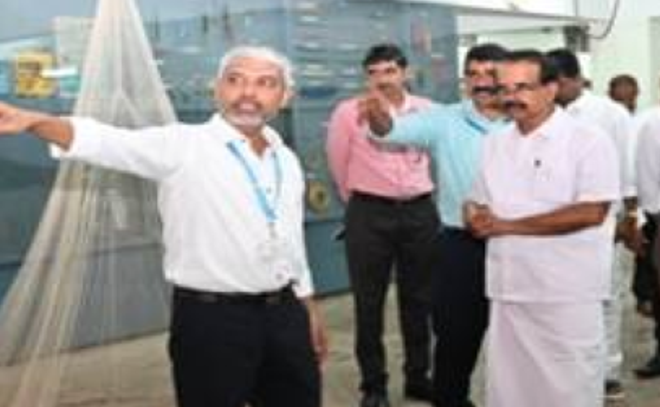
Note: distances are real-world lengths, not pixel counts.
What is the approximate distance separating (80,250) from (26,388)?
468mm

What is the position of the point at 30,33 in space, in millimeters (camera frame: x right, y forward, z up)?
(-1552, 5667, 890)

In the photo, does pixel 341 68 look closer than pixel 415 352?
No

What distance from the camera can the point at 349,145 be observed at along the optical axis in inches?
176

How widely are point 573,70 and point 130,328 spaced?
186 centimetres

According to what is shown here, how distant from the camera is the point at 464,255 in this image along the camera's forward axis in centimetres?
345

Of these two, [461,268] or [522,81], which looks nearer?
[522,81]

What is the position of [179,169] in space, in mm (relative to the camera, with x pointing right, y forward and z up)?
(-356, 2561, 82)

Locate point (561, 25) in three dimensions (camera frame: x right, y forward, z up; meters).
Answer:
(2.33, 10.35, 1.79)

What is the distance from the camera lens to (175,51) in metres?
6.30

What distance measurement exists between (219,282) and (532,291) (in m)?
0.86

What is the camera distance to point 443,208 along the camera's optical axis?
11.7ft

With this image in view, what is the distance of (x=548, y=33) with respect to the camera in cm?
1318

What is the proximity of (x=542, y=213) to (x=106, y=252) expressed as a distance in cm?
155

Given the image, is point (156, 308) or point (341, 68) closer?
point (156, 308)

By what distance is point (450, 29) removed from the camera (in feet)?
27.5

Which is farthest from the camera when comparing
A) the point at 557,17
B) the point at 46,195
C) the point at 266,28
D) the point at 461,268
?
the point at 557,17

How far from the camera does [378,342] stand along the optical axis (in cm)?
428

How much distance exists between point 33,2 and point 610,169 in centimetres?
384

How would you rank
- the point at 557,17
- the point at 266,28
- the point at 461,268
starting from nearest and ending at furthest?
the point at 461,268 → the point at 266,28 → the point at 557,17

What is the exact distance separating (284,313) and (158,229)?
126 cm

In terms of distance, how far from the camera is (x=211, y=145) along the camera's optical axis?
8.48 ft

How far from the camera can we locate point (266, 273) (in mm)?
2550
